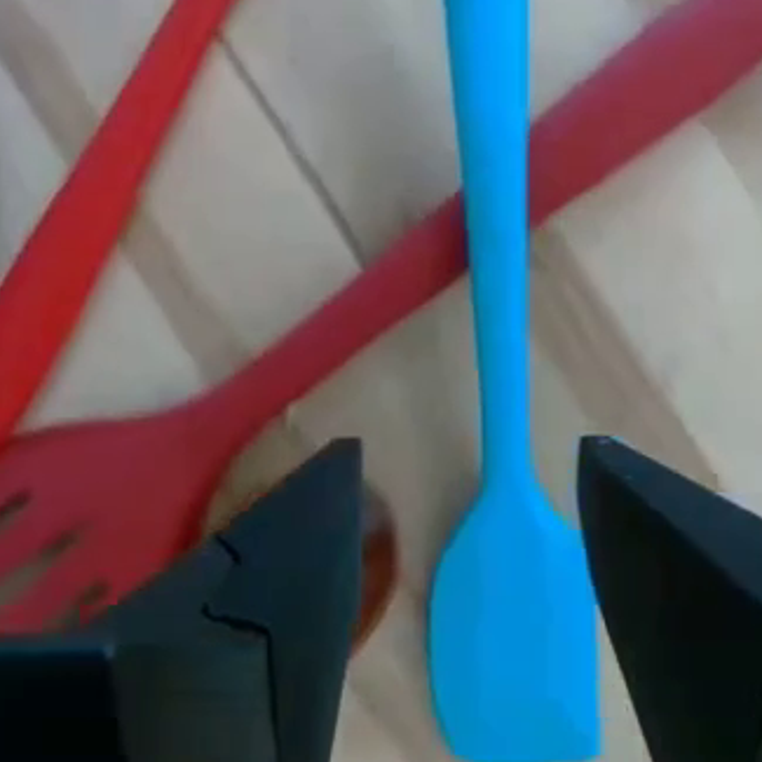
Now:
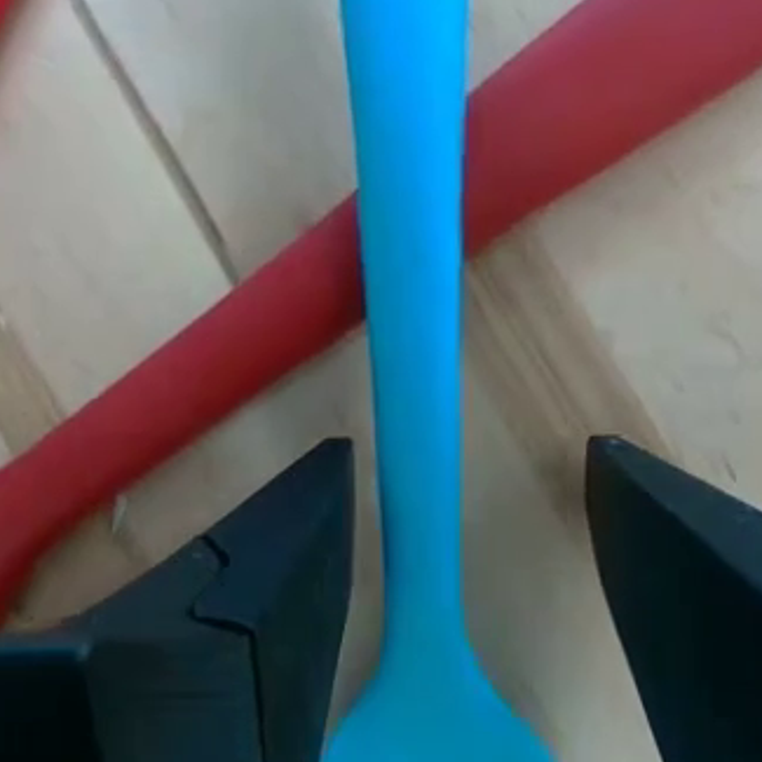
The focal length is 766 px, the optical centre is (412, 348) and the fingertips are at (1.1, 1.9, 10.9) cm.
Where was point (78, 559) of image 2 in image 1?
[261, 451]
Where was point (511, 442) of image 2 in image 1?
[546, 357]
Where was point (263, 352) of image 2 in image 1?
[391, 304]
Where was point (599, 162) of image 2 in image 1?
[598, 178]
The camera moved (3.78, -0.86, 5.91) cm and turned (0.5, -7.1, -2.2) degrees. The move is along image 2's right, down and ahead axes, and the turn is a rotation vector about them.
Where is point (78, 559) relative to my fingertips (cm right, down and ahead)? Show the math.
In image 1: (261, 451)
Lens distortion: small
Corrected for the turn = (261, 451) rotated by (-0.5, 7.1, 2.2) degrees = (354, 452)
Parallax in x = 354 - 78 = 276 px
Pixels from centre = 354 - 412 = -58 px
Depth = (focal length * move right - pixels from centre * move ahead) / parallax = (766 * 3.78 - (-58) * 5.91) / 276 = (2895.48 - (-342.78)) / 276 = 3238.26 / 276 = 11.7 cm
Right of the camera = (x - centre x) * depth / focal length = (78 - 412) * 11.7 / 766 = -5.1 cm
Down from the camera = (y - centre y) * depth / focal length = (559 - 348) * 11.7 / 766 = 3.2 cm
Offset = (right, down, depth) - fingertips = (-5.1, 3.2, 11.7) - (1.1, 1.9, 10.9) = (-6.2, 1.3, 0.8) cm
If I closed now, would that point be between the fingertips? no
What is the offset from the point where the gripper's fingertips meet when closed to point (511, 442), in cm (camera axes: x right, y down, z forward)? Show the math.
In image 1: (546, 357)
Lens distortion: small
Corrected for the turn = (546, 357) rotated by (-0.5, 7.1, 2.2) degrees = (646, 371)
Parallax in x = 646 - 511 = 135 px
Pixels from centre = 646 - 412 = 234 px
Depth = (focal length * move right - pixels from centre * move ahead) / parallax = (766 * 3.78 - 234 * 5.91) / 135 = (2895.48 - 1382.94) / 135 = 1512.54 / 135 = 11.2 cm
Right of the camera = (x - centre x) * depth / focal length = (511 - 412) * 11.2 / 766 = 1.4 cm
Down from the camera = (y - centre y) * depth / focal length = (442 - 348) * 11.2 / 766 = 1.4 cm
Offset = (right, down, depth) - fingertips = (1.4, 1.4, 11.2) - (1.1, 1.9, 10.9) = (0.3, -0.5, 0.3) cm
If I closed now, would that point be between the fingertips? maybe
